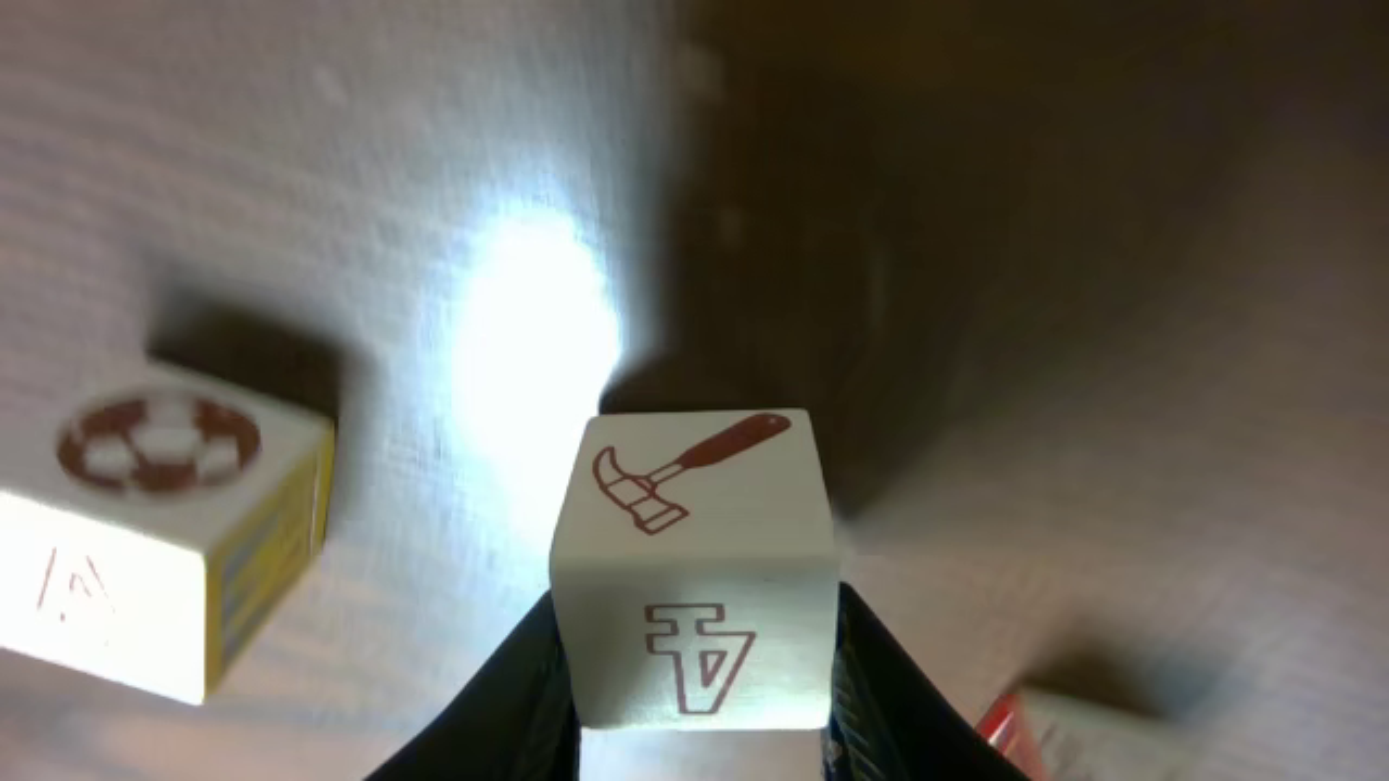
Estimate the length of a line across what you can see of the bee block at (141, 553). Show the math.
Physical size ≈ 4.1 cm
Edge pixels: (105, 675), (194, 376)
Apparent size = √((194 - 105)² + (675 - 376)²) = 312 px
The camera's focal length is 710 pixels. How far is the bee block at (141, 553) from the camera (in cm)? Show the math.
Depth = focal length × physical size / apparent size = 710 × 4.1 / 312 = 9.3 cm
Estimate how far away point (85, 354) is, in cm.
10.3
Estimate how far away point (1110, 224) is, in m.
0.082
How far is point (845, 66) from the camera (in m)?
0.077
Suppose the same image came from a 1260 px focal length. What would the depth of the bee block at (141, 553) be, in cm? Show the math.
Depth = focal length × physical size / apparent size = 1260 × 4.1 / 312 = 16.6 cm
